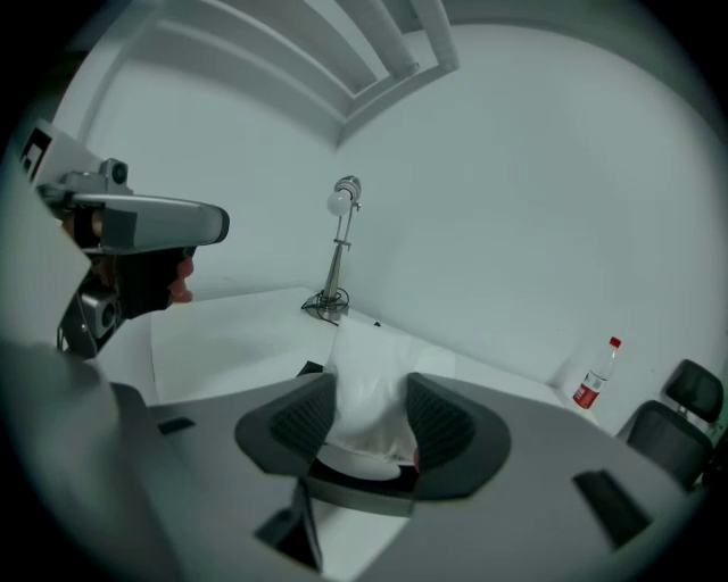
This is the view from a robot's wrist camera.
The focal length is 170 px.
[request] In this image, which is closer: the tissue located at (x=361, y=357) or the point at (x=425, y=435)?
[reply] The point at (x=425, y=435), I think.
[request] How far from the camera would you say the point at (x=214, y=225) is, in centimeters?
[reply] About 7.4cm from the camera.
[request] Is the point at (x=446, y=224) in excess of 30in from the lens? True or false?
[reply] false
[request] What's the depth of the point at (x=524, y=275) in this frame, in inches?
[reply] Its depth is about 14.9in.
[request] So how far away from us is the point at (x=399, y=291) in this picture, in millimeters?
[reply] Looks like 590mm.
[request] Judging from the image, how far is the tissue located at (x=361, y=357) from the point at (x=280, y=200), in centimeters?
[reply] approx 69.9cm
